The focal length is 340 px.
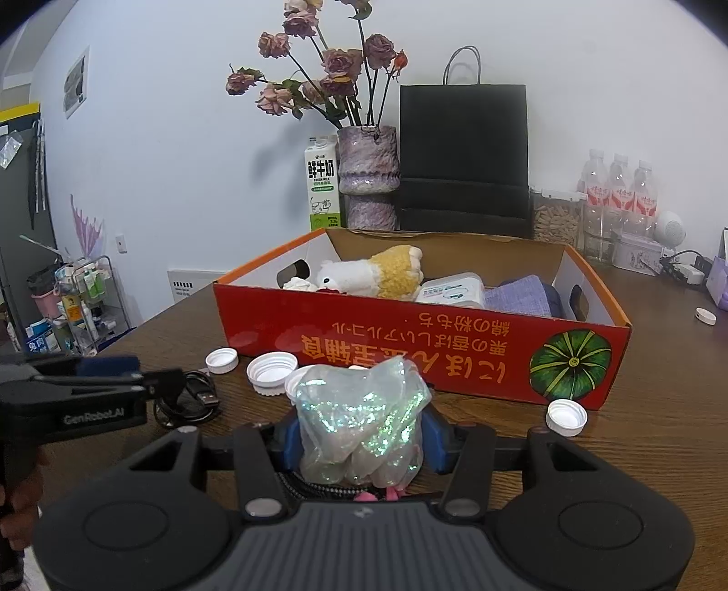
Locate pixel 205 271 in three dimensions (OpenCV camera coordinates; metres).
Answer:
(-0.571, -0.206, 1.113)

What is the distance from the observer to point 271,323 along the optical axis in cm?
26.5

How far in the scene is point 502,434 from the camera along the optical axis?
0.20m

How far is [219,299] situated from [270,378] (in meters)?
0.09

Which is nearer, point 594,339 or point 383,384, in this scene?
point 383,384

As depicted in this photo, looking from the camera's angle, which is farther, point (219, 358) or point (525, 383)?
point (219, 358)

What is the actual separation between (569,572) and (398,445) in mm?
83

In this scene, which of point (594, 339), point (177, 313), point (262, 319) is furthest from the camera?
point (177, 313)

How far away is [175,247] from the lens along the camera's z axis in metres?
1.14

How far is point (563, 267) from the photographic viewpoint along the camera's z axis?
1.152 ft

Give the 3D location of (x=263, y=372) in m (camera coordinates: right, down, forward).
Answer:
(-0.080, 0.034, 0.257)

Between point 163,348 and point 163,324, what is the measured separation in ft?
0.24

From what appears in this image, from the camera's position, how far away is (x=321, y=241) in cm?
43.9

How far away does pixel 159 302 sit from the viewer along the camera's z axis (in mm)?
1332

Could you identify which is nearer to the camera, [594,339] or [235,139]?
[594,339]

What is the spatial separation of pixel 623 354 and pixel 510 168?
0.48m

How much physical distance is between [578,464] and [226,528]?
0.08 m

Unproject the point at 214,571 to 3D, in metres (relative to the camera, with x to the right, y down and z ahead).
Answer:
(-0.023, 0.036, 0.037)

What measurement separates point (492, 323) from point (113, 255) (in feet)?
6.00

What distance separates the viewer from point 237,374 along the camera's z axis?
27.9cm

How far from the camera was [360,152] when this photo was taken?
0.62 m

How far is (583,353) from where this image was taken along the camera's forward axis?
0.19 metres

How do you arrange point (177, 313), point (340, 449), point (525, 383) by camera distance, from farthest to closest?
point (177, 313), point (525, 383), point (340, 449)
